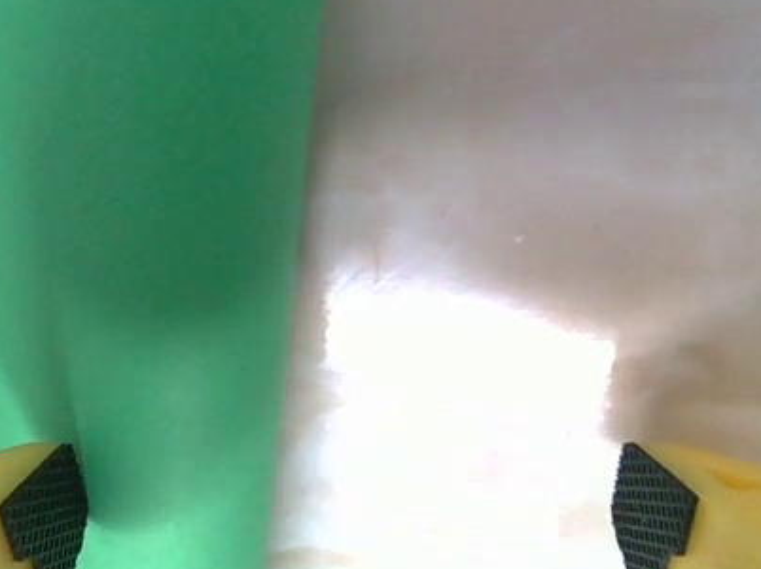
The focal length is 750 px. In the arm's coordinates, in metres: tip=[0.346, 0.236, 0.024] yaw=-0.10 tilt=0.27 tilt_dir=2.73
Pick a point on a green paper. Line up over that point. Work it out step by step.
Green paper: pixel (44, 150)
Spot straight below the gripper: (378, 404)
Gap right in the image ≈ -0.046 m
Gap up in the image ≈ 0.036 m
Image right, in the arm's axes = (cos(yaw), sin(yaw)) = (cos(-0.10), sin(-0.10)) = (0.995, -0.100)
Image up, in the arm's axes = (-sin(yaw), cos(yaw)) = (0.100, 0.995)
Move = gap right * image right + gap up * image up = -0.046 * (0.995, -0.100) + 0.036 * (0.100, 0.995) = (-0.042, 0.040) m
New position = tip + move = (0.346, 0.236) + (-0.042, 0.040) = (0.304, 0.276) m
Distance to move = sqrt((-0.042)^2 + 0.040^2) = 0.058 m
Lined up before moving (within 0.02 m)? 0.058 >= 0.02, so no
